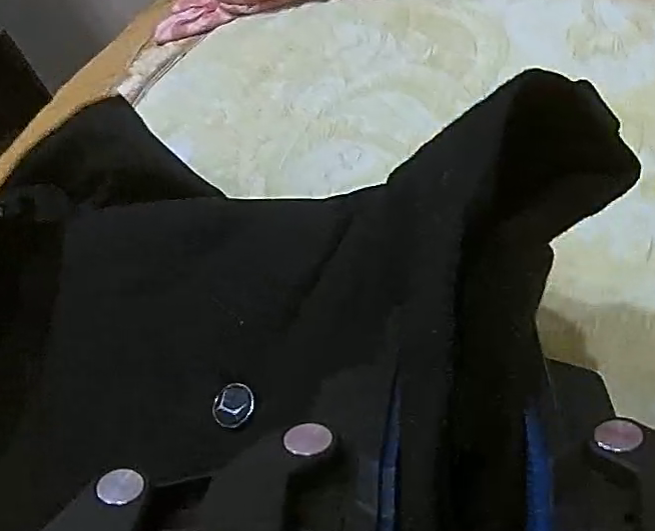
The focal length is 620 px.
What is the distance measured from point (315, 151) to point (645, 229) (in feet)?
0.58

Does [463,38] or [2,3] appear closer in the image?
[463,38]

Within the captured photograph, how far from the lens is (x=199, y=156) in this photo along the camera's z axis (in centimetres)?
37.3

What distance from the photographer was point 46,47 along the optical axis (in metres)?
1.07

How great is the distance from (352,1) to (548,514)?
1.343 feet

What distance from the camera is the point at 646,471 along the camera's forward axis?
6.9 centimetres

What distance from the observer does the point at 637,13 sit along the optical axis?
0.25 metres

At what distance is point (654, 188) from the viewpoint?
7.63 inches

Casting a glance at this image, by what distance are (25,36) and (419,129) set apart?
109.5cm

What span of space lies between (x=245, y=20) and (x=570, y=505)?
19.91 inches

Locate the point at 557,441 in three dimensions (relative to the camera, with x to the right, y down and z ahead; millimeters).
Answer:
(30, 25, 79)

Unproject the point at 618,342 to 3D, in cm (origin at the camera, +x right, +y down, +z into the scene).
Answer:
(8.5, 2.5, 16.9)

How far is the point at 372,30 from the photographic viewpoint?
370 mm

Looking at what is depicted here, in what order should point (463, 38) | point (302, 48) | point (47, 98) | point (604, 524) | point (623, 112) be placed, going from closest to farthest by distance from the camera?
point (604, 524)
point (623, 112)
point (463, 38)
point (302, 48)
point (47, 98)

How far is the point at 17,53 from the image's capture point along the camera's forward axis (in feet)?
2.82

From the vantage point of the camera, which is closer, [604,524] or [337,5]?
[604,524]

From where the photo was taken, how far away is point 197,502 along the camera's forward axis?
0.08 meters
